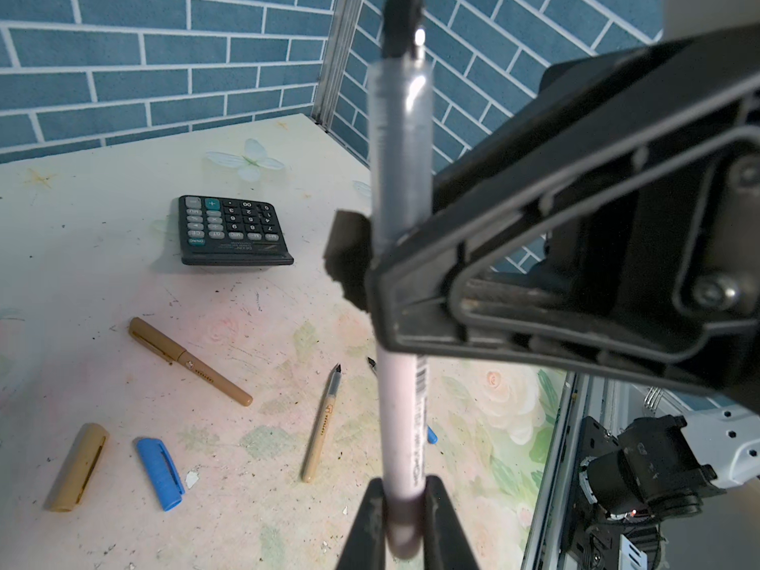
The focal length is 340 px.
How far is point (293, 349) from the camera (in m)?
0.402
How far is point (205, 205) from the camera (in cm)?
44.7
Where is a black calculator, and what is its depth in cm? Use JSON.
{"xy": [229, 230], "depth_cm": 43.2}
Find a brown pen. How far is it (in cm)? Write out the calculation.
Pixel: (145, 333)
Opposite edges: (130, 323), (249, 405)
Size in the image = √((249 - 130)² + (405 - 323)²) = 145 px
True size ≈ 13.8 cm
Distance from the camera = focal length · true size / size in the image = 340 · 13.8 / 145 = 32.4 cm
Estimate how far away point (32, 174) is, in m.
0.393
